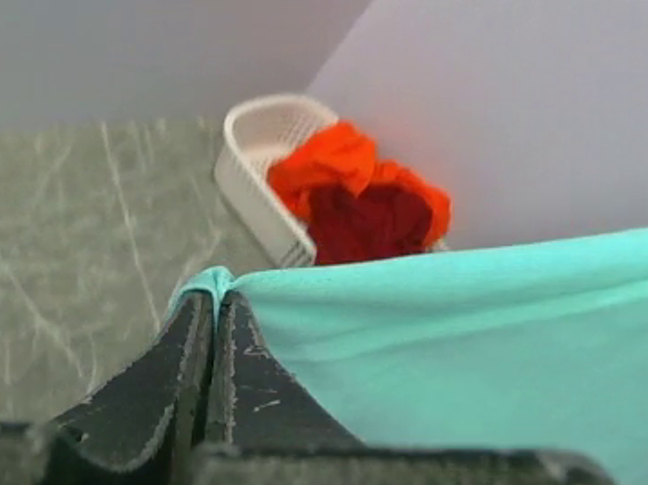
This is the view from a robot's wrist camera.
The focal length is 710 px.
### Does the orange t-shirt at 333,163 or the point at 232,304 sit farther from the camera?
The orange t-shirt at 333,163 is the farther one.

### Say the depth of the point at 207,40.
The camera is 34.6 inches from the point at 207,40.

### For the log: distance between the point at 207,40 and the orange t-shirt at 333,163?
Around 9.1 inches.

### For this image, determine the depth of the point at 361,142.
Roughly 39.7 inches from the viewpoint.

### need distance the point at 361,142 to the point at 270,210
Around 8.5 inches.

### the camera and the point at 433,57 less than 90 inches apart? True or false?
True.

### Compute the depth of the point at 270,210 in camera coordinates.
It's about 33.8 inches away.

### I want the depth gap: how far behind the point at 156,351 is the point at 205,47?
Roughly 30.9 inches farther from the camera.

